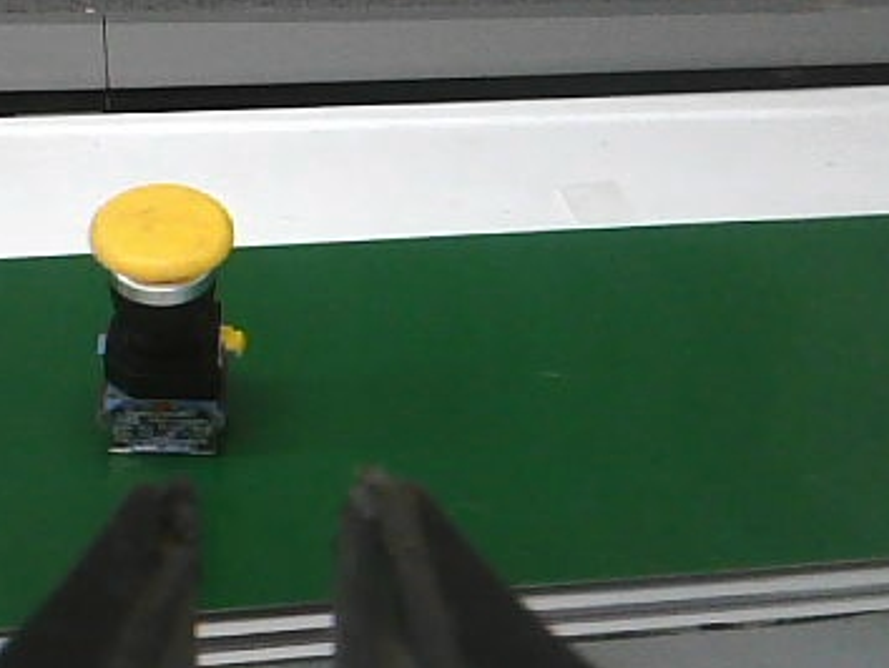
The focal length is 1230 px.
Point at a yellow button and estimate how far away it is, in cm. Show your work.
Position in the image: (159, 232)
Endpoints: (91, 234), (232, 234)
Apparent size = 232 − 91 = 141 px
Actual size ≈ 3.7 cm
Distance from the camera = focal length × actual size / apparent size = 1230 × 3.7 / 141 = 32.3 cm
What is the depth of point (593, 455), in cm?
35.9
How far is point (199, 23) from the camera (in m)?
0.59
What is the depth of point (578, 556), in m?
0.33
